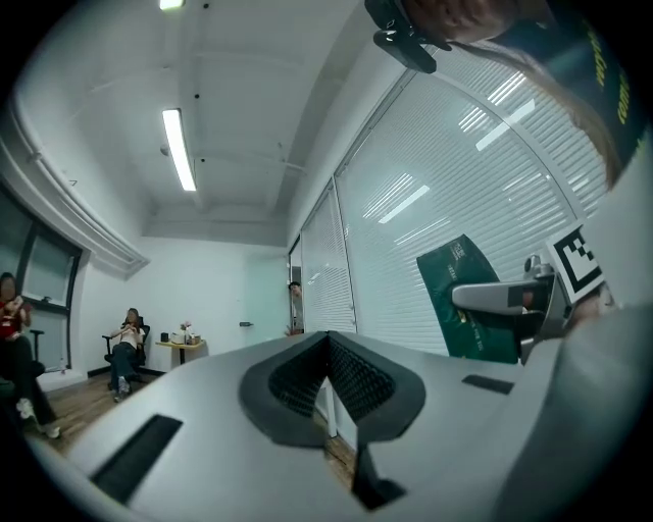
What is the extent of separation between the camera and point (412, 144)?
663mm

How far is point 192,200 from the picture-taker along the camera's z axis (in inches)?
96.28

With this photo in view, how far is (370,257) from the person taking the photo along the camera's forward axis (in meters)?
0.935

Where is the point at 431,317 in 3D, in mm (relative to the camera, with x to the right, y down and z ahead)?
(440, 244, 556)

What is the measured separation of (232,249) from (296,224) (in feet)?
4.419

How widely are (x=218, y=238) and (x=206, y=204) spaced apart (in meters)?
0.843

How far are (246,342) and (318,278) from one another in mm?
1792

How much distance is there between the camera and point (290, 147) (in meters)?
1.998

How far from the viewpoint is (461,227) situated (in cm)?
47.6

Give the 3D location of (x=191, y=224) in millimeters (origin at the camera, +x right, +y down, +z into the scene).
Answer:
(-2711, -710, 2446)

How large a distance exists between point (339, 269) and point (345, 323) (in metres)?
0.439

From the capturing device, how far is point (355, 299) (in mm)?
1039

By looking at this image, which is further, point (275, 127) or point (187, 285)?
point (187, 285)

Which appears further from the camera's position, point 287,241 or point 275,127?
point 287,241

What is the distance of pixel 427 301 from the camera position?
1.920 ft

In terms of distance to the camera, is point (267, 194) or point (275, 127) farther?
point (267, 194)

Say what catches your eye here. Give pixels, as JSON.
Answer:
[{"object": "packet", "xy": [445, 276]}]

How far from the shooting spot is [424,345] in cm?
55.7
